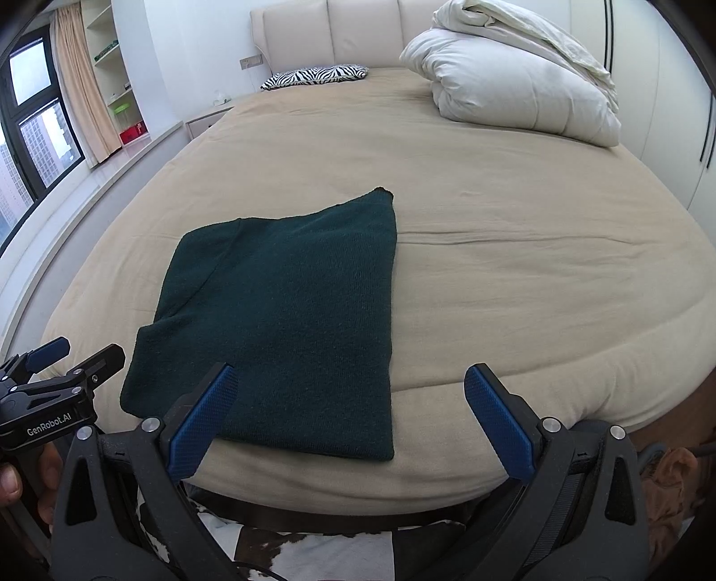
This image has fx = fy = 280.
**How far away from the viewer does the point at x=484, y=248 sit?
A: 0.486 meters B: 0.265 meters**
B

**Estimate the distance between the camera and the point at x=345, y=218.
A: 0.307 meters B: 0.153 meters**
A

**Estimate the distance between the camera and the point at x=444, y=124.
A: 0.518 meters B: 0.324 meters C: 0.203 meters**
A

**Quick one: depth of the point at x=148, y=116?
A: 0.494 meters B: 0.297 meters C: 1.367 meters D: 0.822 meters**
C

**The point at x=467, y=76 or the point at x=456, y=279: which one is farther away from the camera?
A: the point at x=456, y=279 B: the point at x=467, y=76**
B

